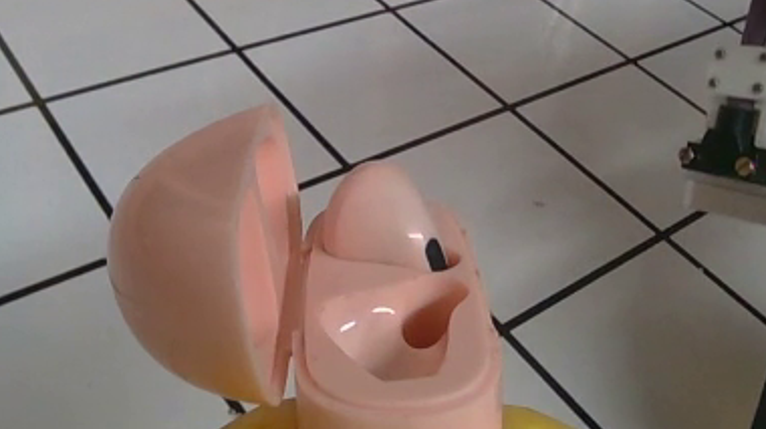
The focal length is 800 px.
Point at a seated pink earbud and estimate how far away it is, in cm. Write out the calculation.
Pixel: (377, 222)
Edges: (327, 205), (433, 220)
Size in pixels = sqrt((433 - 327)^2 + (220 - 205)^2) = 107 px
Real size: about 1.3 cm
Depth = focal length * real size / size in pixels = 800 * 1.3 / 107 = 9.7 cm
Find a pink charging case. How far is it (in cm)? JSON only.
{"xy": [230, 299], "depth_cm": 8.0}
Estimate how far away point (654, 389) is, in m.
0.288
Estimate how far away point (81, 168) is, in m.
0.328
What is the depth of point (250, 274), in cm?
8.2
